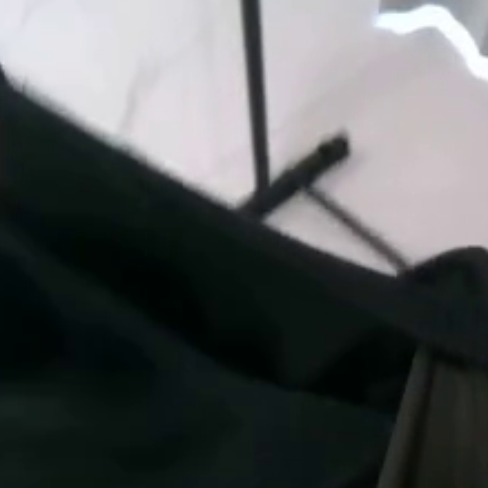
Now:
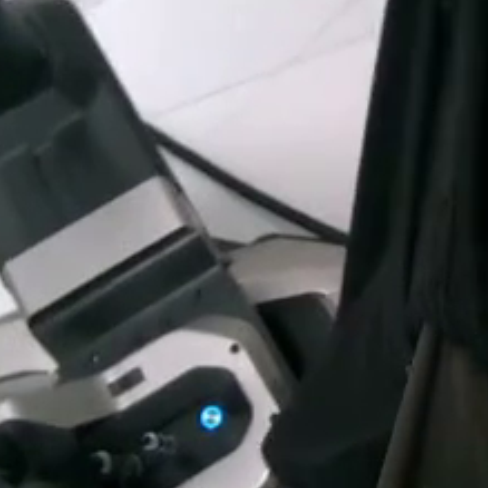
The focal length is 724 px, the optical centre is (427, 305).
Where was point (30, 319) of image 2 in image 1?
out of view
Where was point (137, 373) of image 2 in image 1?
out of view
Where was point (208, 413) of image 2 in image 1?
out of view
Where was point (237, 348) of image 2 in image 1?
out of view
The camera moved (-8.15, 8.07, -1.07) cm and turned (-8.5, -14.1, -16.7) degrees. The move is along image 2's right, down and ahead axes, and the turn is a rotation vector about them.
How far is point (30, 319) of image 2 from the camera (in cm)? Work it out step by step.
Same point in image 1: out of view, so can't triangulate
Estimated depth ≈ 53.7 cm
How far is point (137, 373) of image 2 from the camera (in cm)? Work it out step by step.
Same point in image 1: out of view, so can't triangulate
Estimated depth ≈ 52.7 cm
